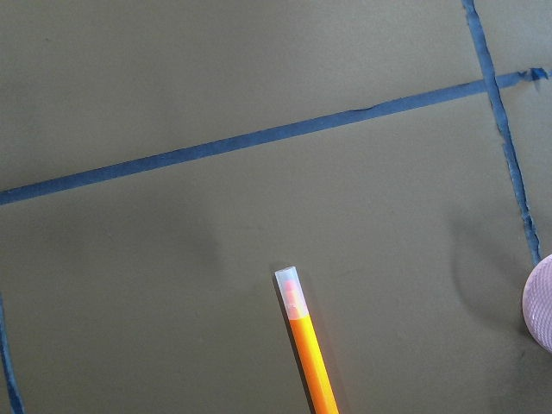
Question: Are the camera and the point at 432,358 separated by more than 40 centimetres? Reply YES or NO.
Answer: NO

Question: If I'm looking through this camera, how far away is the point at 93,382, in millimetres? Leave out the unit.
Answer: 291

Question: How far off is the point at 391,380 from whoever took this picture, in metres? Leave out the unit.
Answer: 0.296

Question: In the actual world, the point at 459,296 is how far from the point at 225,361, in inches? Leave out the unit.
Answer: 7.1

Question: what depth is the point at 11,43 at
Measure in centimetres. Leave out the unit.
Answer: 30.3

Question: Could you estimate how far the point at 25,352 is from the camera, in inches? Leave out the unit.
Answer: 11.4

